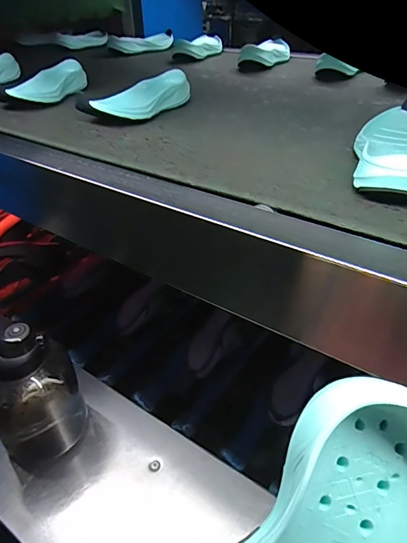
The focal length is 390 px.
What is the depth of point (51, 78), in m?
0.651
